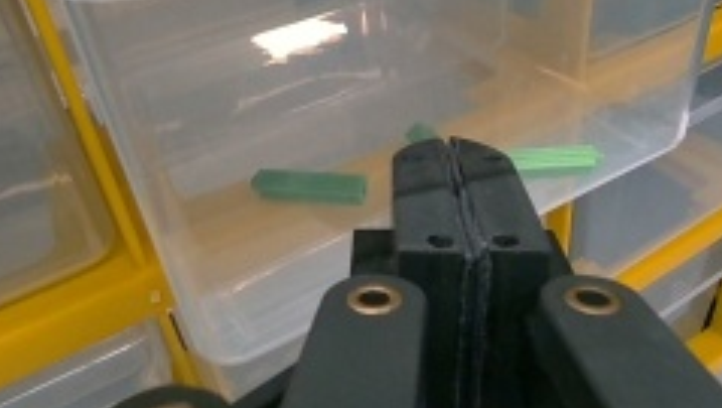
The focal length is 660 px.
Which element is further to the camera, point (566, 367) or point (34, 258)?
point (34, 258)

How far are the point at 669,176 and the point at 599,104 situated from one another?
66 mm

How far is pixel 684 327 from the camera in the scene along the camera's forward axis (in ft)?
1.057

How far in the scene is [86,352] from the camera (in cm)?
13.7

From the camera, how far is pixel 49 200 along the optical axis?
121 millimetres

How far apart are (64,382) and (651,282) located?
0.688 feet

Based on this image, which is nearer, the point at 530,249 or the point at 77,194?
the point at 530,249

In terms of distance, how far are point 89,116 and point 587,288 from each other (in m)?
0.087

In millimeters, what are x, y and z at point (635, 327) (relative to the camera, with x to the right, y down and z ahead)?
(29, 13, 70)

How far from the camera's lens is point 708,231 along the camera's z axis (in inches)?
10.34

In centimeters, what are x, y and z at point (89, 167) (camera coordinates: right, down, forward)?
(-5.0, -0.7, 12.2)

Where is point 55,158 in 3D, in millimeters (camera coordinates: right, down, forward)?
(-54, -8, 118)

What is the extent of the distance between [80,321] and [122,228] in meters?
0.021

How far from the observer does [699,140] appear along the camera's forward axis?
233mm

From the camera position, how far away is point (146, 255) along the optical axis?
13.3 cm

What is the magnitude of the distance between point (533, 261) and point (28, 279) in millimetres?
97

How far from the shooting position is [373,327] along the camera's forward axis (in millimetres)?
70

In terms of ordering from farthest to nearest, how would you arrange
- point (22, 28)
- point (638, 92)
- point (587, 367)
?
point (638, 92), point (22, 28), point (587, 367)

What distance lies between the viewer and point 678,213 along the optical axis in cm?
25.1

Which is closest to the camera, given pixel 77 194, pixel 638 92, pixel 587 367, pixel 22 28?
pixel 587 367

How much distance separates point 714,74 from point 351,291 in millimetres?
175

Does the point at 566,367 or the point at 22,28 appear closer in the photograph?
the point at 566,367

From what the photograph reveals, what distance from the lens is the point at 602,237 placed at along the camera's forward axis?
0.230m
